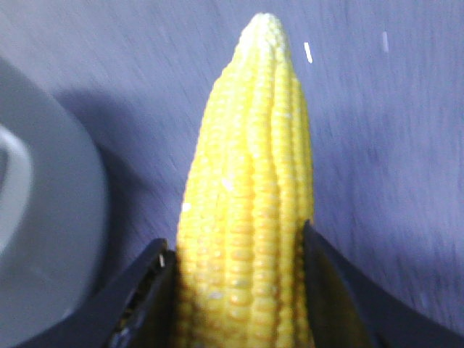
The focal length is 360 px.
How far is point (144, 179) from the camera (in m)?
0.300
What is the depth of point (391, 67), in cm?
28.1
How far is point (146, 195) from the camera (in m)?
0.292
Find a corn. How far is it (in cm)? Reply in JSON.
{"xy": [250, 196], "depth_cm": 9.9}
